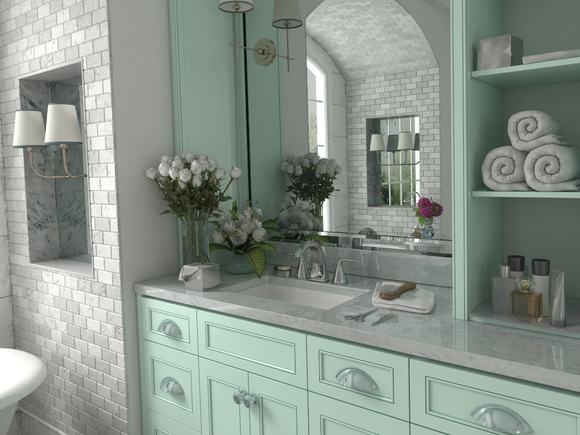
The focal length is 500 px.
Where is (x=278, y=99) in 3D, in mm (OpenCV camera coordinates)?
(-61, -532, 2769)

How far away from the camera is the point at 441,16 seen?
218 cm

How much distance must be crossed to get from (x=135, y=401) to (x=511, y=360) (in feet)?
6.12

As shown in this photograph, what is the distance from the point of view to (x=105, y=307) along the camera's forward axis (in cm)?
253

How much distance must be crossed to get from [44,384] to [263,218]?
1648 millimetres

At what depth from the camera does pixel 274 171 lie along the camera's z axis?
2819mm

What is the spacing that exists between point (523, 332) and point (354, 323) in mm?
546

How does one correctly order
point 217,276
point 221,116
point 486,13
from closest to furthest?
point 486,13, point 217,276, point 221,116

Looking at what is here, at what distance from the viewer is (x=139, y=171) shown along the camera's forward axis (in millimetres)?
2503

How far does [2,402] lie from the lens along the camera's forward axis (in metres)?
2.13

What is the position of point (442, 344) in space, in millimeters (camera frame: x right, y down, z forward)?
(468, 455, 1538)

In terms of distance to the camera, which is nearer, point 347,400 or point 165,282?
point 347,400

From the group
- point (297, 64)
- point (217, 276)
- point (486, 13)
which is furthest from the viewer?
point (297, 64)

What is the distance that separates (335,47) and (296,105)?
1.21 ft

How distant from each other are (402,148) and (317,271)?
715 mm

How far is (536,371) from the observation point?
1.36 metres

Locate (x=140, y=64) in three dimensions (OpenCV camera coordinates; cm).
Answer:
(-74, -66, 250)

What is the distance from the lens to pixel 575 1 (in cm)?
187

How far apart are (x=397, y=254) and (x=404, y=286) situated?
33 centimetres

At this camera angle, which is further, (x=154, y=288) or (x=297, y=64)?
(x=297, y=64)

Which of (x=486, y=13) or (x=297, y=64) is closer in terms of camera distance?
(x=486, y=13)

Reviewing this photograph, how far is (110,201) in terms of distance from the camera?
95.9 inches

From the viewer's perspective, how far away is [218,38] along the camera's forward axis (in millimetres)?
2838
